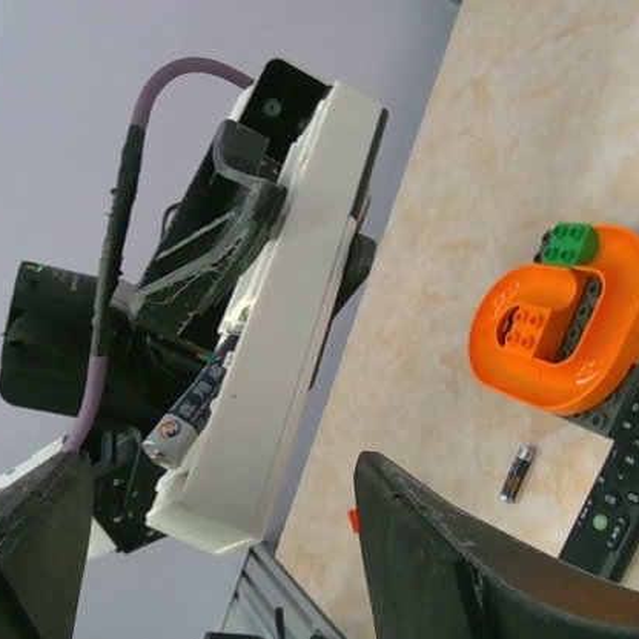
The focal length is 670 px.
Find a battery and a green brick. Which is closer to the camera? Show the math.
Battery: pixel (180, 426), depth ≈ 16.3 cm
Green brick: pixel (573, 238), depth ≈ 44.6 cm
Compare the depths: 16.3 < 44.6
Closer to the camera: battery
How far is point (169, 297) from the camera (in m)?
0.226
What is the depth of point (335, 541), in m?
0.672
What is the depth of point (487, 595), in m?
0.075
